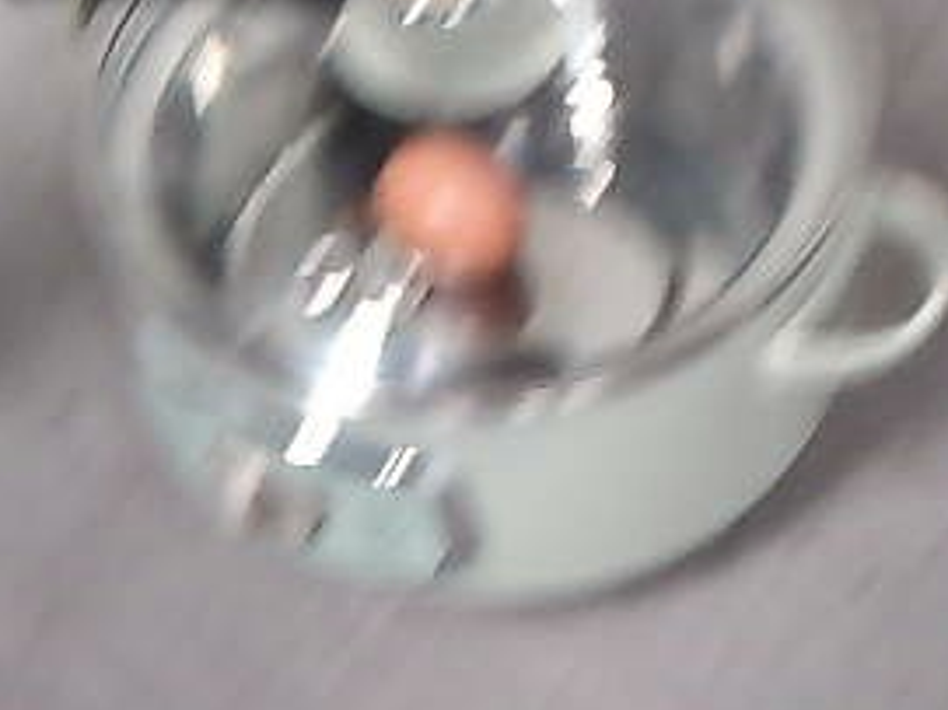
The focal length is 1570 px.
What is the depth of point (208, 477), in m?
0.482
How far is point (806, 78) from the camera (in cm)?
48.6
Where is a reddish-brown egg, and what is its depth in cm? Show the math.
Position in the image: (446, 197)
Endpoints: (394, 151), (512, 260)
Apparent span = sqrt((512 - 394)^2 + (260 - 151)^2) = 161 px
Actual span ≈ 5.6 cm
Depth = focal length * actual span / apparent span = 1570 * 5.6 / 161 = 54.6 cm
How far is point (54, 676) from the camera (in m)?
0.536
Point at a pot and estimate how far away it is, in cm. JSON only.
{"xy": [662, 68], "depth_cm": 54.6}
